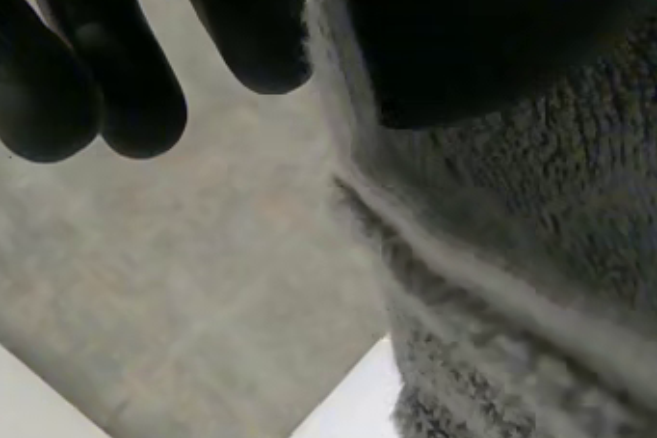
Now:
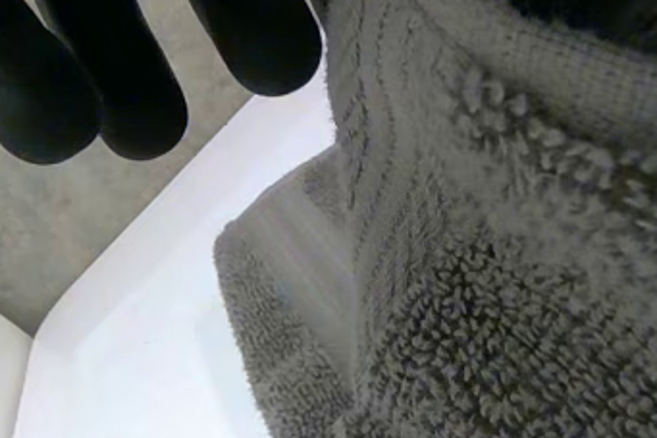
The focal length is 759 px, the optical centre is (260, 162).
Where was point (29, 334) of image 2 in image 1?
out of view
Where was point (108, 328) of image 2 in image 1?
out of view
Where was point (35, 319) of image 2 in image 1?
out of view
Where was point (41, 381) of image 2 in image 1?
out of view
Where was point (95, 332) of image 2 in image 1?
out of view
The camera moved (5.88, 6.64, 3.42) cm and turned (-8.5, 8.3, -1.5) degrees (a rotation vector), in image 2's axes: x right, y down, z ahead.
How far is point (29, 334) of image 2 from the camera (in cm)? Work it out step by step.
Match in image 1: out of view, so can't triangulate
Estimated depth ≈ 70.5 cm
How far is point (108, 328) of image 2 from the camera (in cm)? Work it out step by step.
Match in image 1: out of view, so can't triangulate
Estimated depth ≈ 52.5 cm
